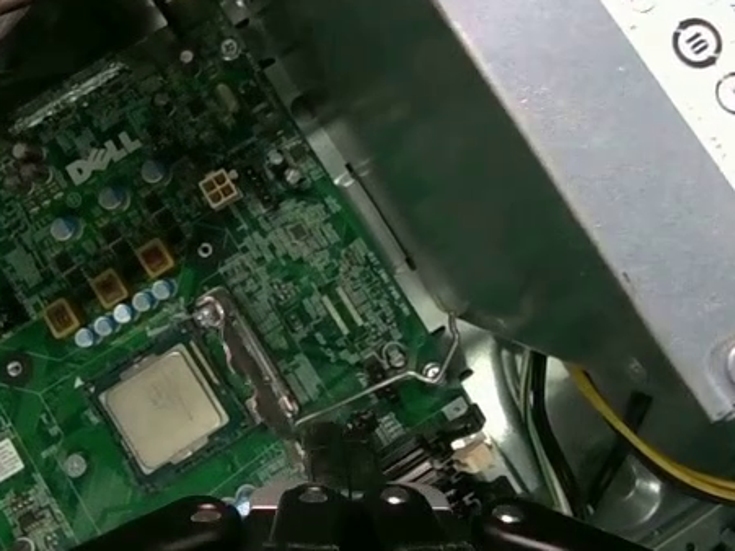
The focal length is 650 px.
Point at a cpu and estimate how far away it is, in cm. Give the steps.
Location: (167, 408)
Edge pixels: (137, 364), (191, 455)
Size in the image = √((191 - 137)² + (455 - 364)²) = 106 px
True size ≈ 3.4 cm
Depth = focal length · true size / size in the image = 650 · 3.4 / 106 = 20.8 cm
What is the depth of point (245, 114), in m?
0.23
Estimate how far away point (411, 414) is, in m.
0.22
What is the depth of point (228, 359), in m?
0.22
